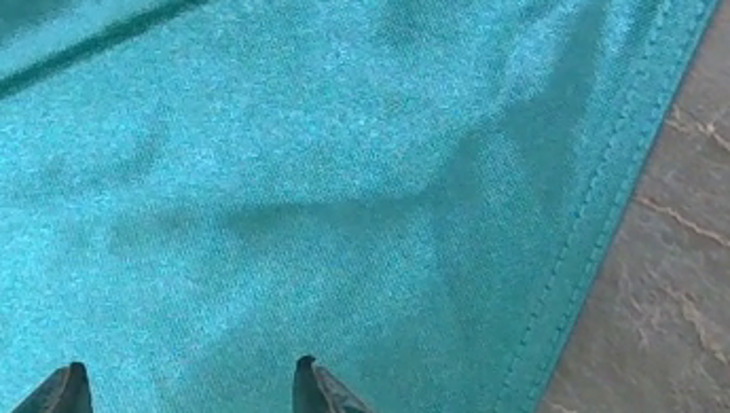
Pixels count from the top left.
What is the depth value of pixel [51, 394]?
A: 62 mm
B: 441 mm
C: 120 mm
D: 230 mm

C

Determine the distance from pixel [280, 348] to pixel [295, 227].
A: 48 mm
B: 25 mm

B

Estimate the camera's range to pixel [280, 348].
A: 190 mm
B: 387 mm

A

